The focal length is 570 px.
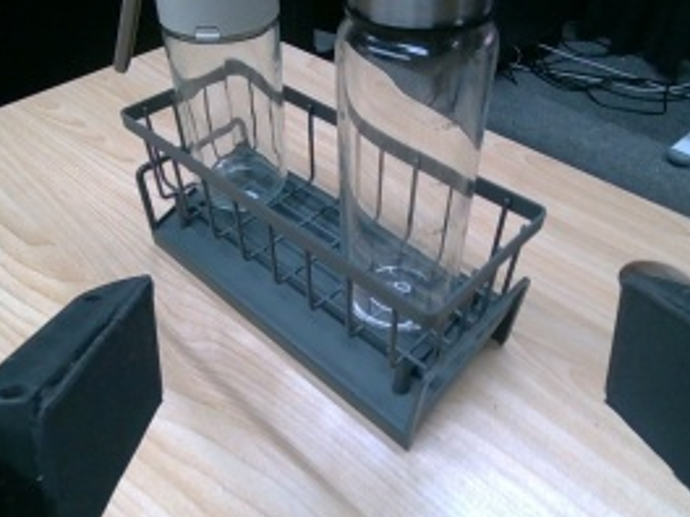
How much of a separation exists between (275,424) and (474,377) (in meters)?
0.114

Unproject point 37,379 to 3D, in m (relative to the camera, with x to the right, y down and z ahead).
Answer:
(-0.035, 0.014, 0.063)

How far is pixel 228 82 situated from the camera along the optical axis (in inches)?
11.44

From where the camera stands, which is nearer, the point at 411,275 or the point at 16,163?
the point at 411,275

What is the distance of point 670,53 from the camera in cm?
191.6

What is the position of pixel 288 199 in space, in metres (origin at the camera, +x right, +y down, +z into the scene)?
(-0.037, -0.039, 0.376)

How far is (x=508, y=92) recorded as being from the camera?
6.126 feet

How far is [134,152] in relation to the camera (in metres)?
0.482

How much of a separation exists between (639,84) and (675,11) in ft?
0.824

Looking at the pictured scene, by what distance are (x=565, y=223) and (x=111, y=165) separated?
1.195 feet

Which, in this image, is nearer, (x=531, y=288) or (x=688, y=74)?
(x=531, y=288)

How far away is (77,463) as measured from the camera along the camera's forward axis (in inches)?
2.63

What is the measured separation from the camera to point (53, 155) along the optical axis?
1.571ft

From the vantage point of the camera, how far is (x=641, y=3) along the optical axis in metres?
1.927

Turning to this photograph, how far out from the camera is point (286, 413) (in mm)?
304

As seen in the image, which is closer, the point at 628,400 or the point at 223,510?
the point at 628,400

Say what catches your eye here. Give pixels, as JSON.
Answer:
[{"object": "basket", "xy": [299, 265]}]

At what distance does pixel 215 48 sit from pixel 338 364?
0.173 m
